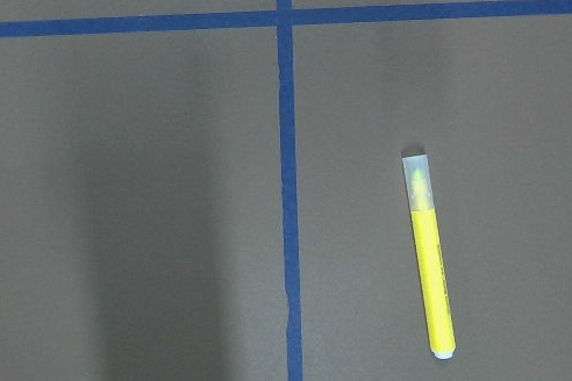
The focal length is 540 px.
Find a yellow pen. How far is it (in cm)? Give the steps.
Position in the image: (416, 165)
Edge pixels: (414, 155), (444, 357)
Span in pixels = √((444 - 414)² + (357 - 155)²) = 204 px
Real span ≈ 13.3 cm
Distance = focal length × real span / span in pixels = 540 × 13.3 / 204 = 35.2 cm
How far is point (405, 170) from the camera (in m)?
0.349
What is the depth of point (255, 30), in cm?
35.2
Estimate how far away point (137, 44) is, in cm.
35.5
